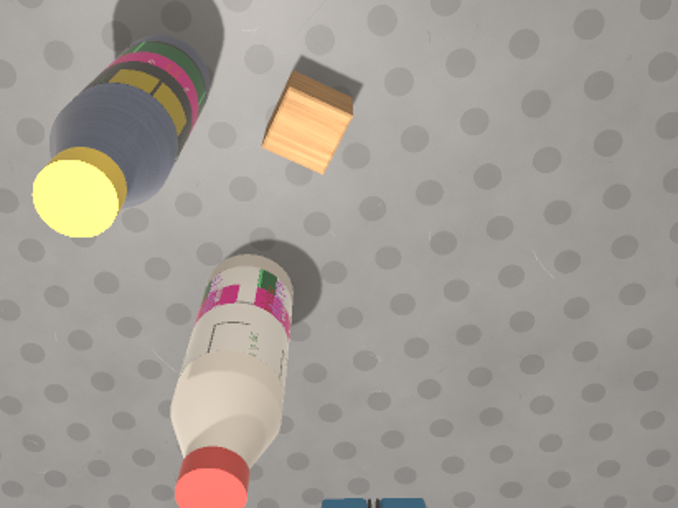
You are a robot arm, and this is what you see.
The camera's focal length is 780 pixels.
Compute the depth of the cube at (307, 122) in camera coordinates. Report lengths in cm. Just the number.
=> 38.4
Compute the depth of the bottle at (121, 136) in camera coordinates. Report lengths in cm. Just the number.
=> 29.0
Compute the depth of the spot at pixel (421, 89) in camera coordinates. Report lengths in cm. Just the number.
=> 41.2
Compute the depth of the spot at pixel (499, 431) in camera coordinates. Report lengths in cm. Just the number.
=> 52.0
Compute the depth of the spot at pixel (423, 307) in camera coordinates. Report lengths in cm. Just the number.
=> 47.5
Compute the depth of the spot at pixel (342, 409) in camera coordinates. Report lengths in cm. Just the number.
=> 51.1
